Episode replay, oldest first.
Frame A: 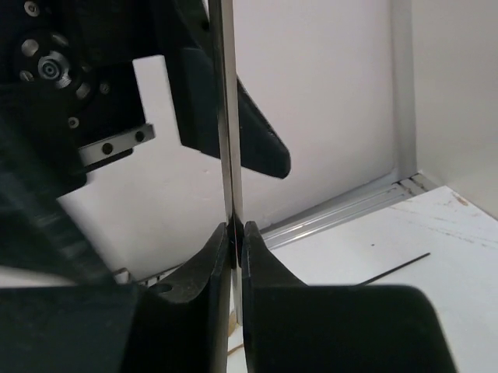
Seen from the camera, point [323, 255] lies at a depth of 594 mm.
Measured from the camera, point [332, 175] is 766 mm away.
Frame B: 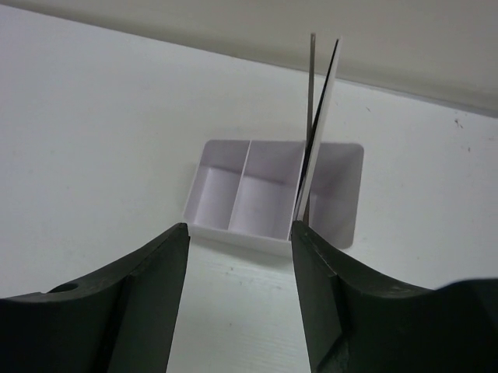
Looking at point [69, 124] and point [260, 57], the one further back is point [260, 57].
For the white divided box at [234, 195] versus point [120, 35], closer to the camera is the white divided box at [234, 195].
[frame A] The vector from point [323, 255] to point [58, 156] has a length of 532 mm.
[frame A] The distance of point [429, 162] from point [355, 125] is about 176 mm.
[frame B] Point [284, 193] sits 378 mm from the camera.
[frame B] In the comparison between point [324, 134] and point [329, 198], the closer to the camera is point [329, 198].
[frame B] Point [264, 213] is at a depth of 371 mm.
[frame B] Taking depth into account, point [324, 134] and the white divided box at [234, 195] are 149 mm apart.
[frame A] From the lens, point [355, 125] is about 708 mm away.
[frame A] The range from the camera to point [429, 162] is 661 mm.
